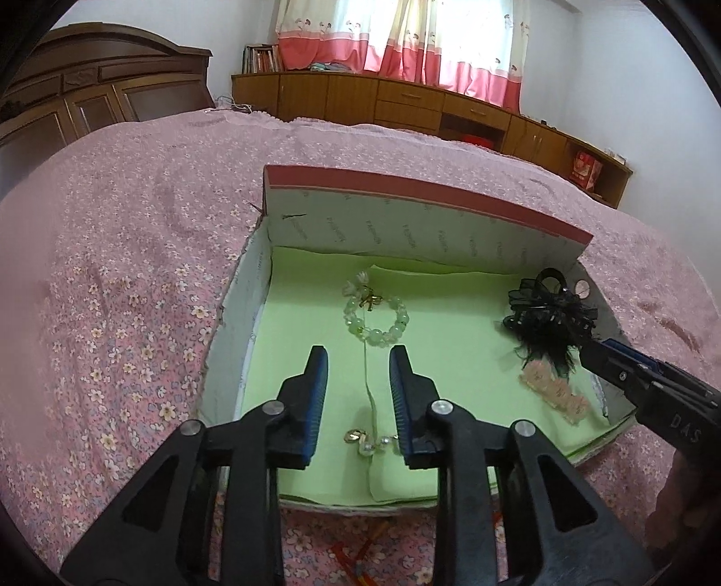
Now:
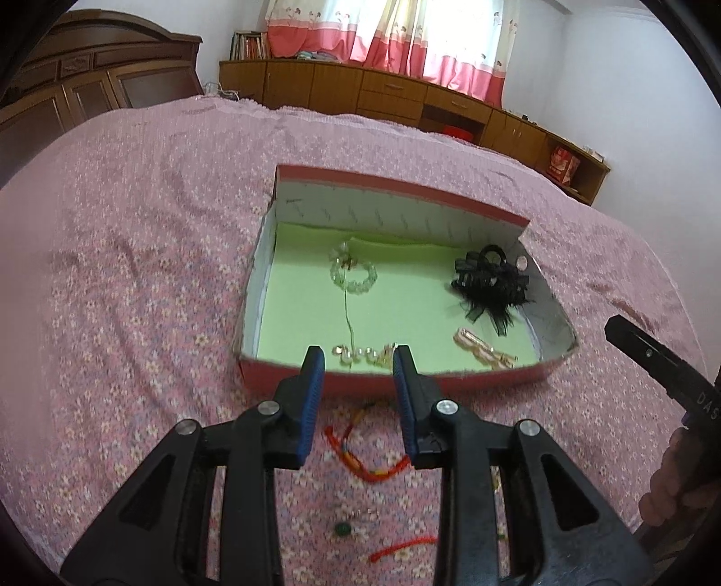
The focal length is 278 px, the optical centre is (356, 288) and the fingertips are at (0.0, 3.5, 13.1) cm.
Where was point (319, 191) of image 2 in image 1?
[326, 202]
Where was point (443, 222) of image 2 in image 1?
[492, 241]
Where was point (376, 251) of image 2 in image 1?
[406, 283]
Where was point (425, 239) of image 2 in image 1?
[469, 264]
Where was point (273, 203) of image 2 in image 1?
[264, 220]
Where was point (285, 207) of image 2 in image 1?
[280, 224]
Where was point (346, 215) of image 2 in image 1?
[364, 234]
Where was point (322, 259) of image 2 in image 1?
[334, 296]
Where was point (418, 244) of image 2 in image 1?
[461, 271]
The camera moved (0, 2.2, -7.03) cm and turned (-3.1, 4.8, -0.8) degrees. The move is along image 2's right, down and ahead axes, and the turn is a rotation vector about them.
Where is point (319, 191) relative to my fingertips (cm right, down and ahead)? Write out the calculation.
In image 1: (326, 202)
Lens distortion: small
Corrected for the turn = (326, 202) rotated by (3.1, -4.8, 0.8) degrees = (303, 183)
Parallax in x = 303 - 319 = -16 px
Pixels from centre = 303 - 356 = -53 px
Depth = (focal length * move right - pixels from centre * move ahead) / parallax = (278 * 0 - (-53) * (-7.03)) / (-16) = (0 - 372.59) / (-16) = -372.59 / (-16) = 23.3 cm
Right of the camera ~ -3.2 cm
Down from the camera ~ -8.5 cm
Offset = (right, down, depth) - fingertips = (-3.2, -8.5, 23.3) - (0.0, 3.5, 13.1) = (-3.2, -12.0, 10.2) cm
Between the fingers? no
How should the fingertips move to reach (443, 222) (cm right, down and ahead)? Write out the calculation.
In image 1: (492, 241)
Lens distortion: too large to triangulate
Estimated depth ~ 26.7 cm
Right of the camera ~ 8.8 cm
Down from the camera ~ -6.7 cm
Offset = (right, down, depth) - fingertips = (8.8, -6.7, 26.7) - (0.0, 3.5, 13.1) = (8.8, -10.2, 13.6) cm
Between the fingers? no
